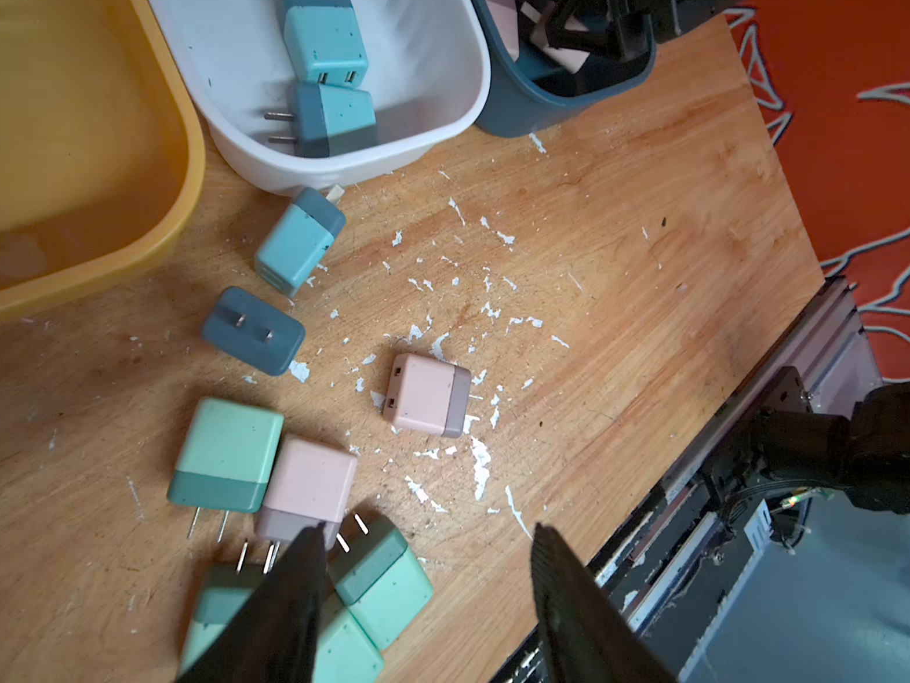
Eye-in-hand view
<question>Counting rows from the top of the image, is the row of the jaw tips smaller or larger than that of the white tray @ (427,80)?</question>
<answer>larger</answer>
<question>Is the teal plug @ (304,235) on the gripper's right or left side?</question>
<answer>left</answer>
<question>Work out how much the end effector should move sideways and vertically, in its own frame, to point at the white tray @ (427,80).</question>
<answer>0.002 meters right; 0.107 meters up</answer>
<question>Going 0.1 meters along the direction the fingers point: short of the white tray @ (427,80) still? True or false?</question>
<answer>true</answer>
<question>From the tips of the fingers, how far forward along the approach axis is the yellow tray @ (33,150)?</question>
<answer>0.138 meters</answer>
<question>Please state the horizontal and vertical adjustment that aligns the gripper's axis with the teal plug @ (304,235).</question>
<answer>0.061 meters left; 0.037 meters up</answer>
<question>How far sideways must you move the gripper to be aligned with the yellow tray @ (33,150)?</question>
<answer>0.186 meters left</answer>
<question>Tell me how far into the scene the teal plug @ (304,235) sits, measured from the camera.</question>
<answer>0.196 meters</answer>
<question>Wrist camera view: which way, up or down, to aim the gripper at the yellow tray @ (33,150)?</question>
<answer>up</answer>
